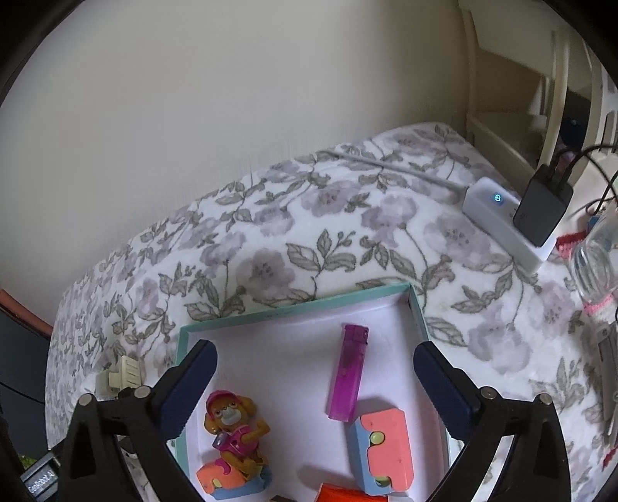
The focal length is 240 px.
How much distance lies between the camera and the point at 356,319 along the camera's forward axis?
202 mm

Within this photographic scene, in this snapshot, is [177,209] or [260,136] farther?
[177,209]

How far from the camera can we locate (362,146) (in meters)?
0.330

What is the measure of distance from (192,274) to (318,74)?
1.141ft

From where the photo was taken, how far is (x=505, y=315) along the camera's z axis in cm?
16.1

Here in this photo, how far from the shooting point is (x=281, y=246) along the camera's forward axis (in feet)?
0.888

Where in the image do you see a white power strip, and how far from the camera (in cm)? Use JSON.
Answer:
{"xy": [502, 224], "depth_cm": 17.8}

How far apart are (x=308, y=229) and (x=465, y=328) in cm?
19.7

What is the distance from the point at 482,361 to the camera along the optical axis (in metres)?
0.151

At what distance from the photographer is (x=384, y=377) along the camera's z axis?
0.170m

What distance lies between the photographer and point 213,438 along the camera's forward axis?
176 mm

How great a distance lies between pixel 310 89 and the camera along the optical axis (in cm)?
28.5

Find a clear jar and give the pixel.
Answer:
[595,270]

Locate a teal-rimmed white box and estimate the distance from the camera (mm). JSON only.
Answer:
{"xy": [294, 310], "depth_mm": 200}

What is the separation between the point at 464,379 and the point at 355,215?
22.1cm

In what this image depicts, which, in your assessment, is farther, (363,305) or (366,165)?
(366,165)

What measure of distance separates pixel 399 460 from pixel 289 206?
296 millimetres

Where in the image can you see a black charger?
(543,208)

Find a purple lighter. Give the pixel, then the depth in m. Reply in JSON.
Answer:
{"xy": [347, 372], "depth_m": 0.172}

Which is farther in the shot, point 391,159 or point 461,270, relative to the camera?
point 391,159

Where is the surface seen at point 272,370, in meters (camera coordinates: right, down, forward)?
(-0.037, 0.089, 0.199)

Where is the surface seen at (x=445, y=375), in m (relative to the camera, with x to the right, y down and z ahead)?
(0.050, 0.039, 0.074)
